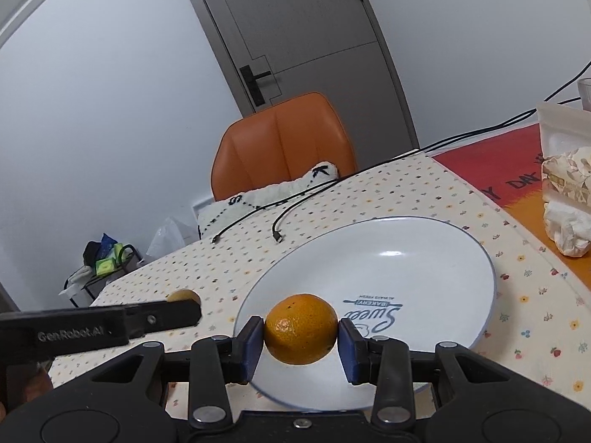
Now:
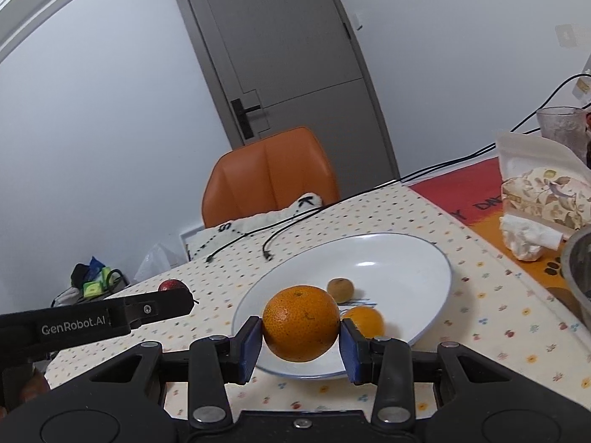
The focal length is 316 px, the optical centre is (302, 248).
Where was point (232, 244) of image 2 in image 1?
[242, 221]
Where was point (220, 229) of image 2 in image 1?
[230, 203]
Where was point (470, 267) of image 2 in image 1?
[510, 261]
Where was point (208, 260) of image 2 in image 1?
[215, 240]
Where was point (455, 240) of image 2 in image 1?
[490, 225]
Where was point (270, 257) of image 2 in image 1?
[281, 238]
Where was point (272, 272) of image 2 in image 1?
[282, 262]
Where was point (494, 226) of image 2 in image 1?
[533, 211]
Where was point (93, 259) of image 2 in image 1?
[105, 236]
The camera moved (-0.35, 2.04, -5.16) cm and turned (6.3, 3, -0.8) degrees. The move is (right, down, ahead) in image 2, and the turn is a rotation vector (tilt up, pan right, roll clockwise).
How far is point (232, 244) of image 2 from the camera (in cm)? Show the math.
In image 1: (242, 221)
Lens distortion: small
Corrected for the turn = (242, 221) rotated by (-6.3, -3, 0.8) degrees = (225, 255)
Parallax in y = 255 − 244 = 11 px
Pixels from centre = 255 − 248 = 7 px
Depth = (focal length × move down − pixels from centre × move ahead) ÷ parallax = (316 × 2.04 − 7 × (-5.16)) ÷ 11 = (644.64 − (-36.12)) ÷ 11 = 680.76 ÷ 11 = 61.9 cm
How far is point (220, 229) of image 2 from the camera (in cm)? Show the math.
In image 1: (230, 203)
Lens distortion: small
Corrected for the turn = (230, 203) rotated by (-6.3, -3, 0.8) degrees = (214, 237)
Parallax in y = 237 − 229 = 8 px, too small to triangulate
Depth ≈ 96.7 cm
